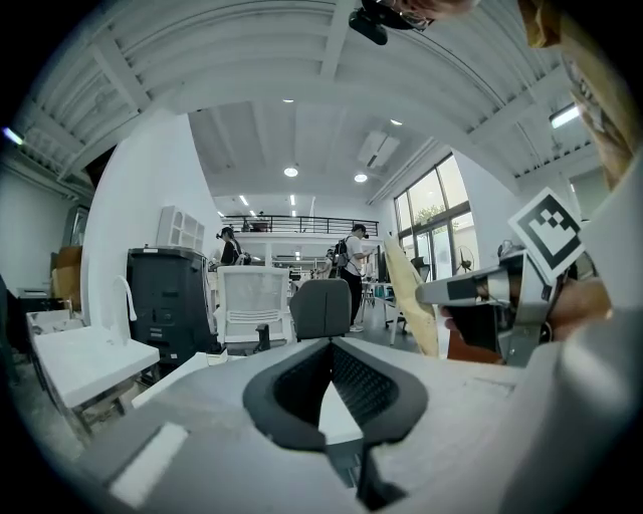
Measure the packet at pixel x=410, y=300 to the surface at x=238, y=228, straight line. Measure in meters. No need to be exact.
It's about 6.7 metres.
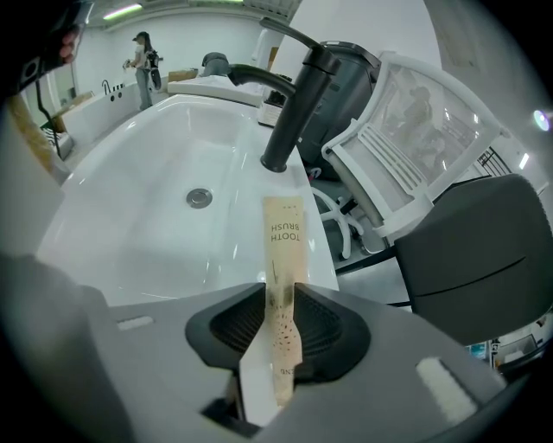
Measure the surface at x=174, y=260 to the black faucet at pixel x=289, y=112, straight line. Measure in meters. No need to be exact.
It's about 0.3 metres.
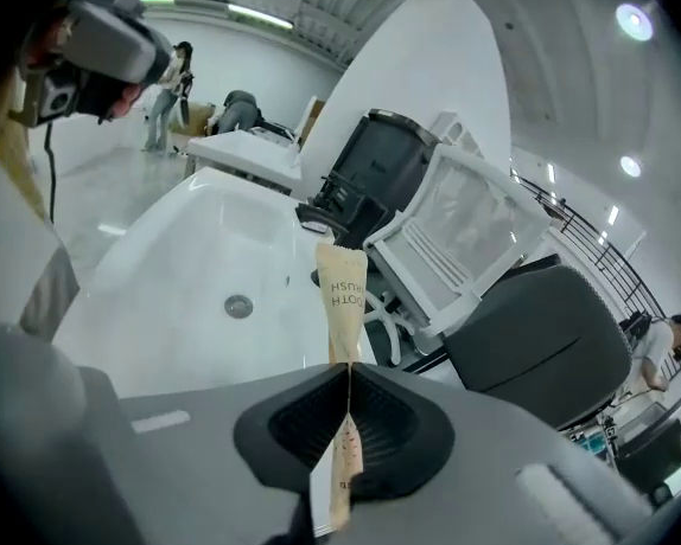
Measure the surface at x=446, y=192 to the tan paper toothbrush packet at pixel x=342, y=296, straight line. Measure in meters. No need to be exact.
It's about 0.6 metres.
